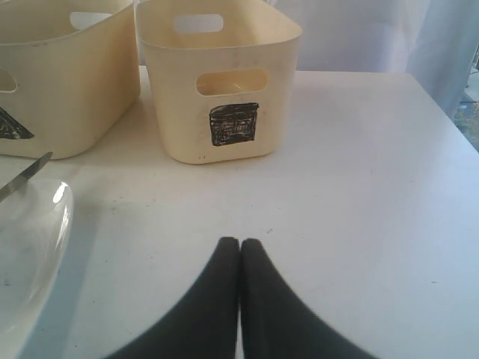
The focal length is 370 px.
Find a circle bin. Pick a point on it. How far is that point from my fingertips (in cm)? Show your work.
Where the fingertips would meet: at (237, 261), depth ≈ 12.0 cm
Circle bin: at (221, 80), depth ≈ 62.9 cm
Ahead = object depth - fingertip depth = 62.9 - 12.0 = 50.9 cm
Right of the fingertips ≈ -2.8 cm
Down from the fingertips ≈ -17.3 cm
Straight-line distance = sqrt(ahead^2 + right^2 + down^2) = sqrt(50.9^2 + (-2.8)^2 + (-17.3)^2) = 53.8 cm
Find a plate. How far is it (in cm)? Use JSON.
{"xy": [35, 213], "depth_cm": 37.5}
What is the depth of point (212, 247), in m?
0.347
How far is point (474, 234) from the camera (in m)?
0.354
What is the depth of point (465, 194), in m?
0.403
